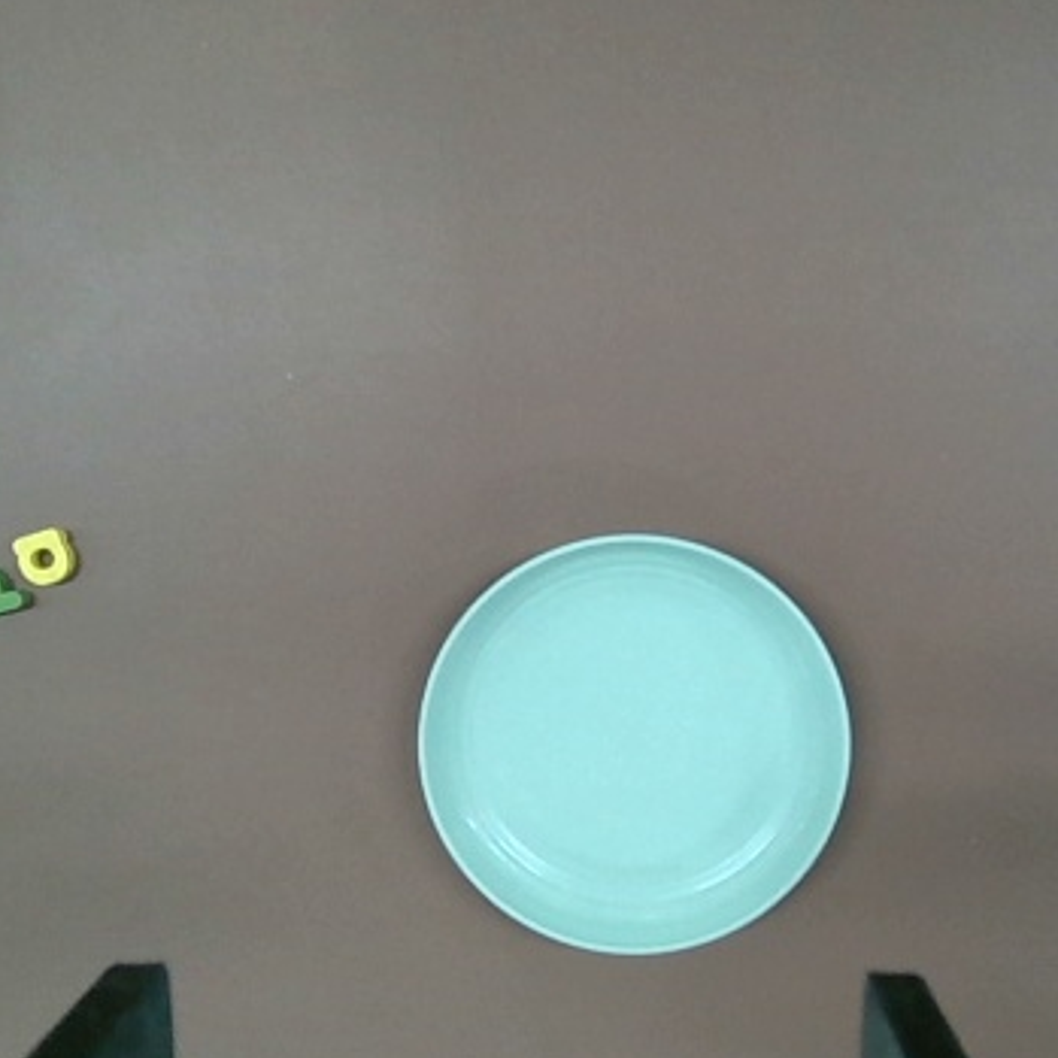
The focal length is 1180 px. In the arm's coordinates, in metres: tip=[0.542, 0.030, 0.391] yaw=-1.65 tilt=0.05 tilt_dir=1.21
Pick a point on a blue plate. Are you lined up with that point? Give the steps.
Blue plate: pixel (635, 704)
Spot straight below the gripper: (615, 615)
Error right in the image ≈ 0.008 m
Error up in the image ≈ -0.043 m
Image right, in the arm's axes = (cos(yaw), sin(yaw)) = (cos(-1.65), sin(-1.65)) = (-0.079, -0.997)
Image up, in the arm's axes = (-sin(yaw), cos(yaw)) = (0.997, -0.079)
Move = error right · image right + error up · image up = 0.008 · (-0.079, -0.997) + (-0.043) · (0.997, -0.079) = (-0.044, -0.005) m
New position = tip + move = (0.542, 0.030) + (-0.044, -0.005) = (0.498, 0.025) m
Distance to move = √((-0.044)² + (-0.005)²) = 0.044 m
Lined up (within 0.02 m)? 0.044 ≥ 0.02, so no
